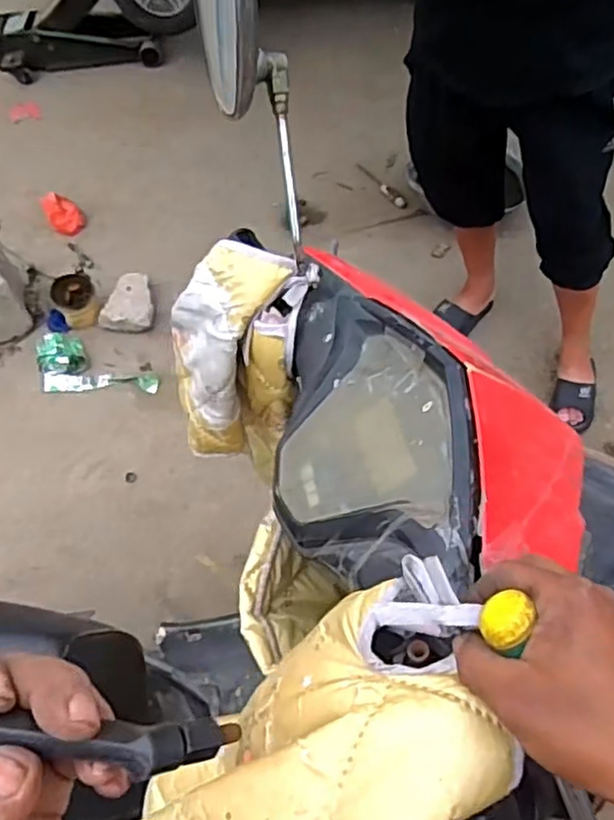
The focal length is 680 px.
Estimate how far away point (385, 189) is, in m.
1.761
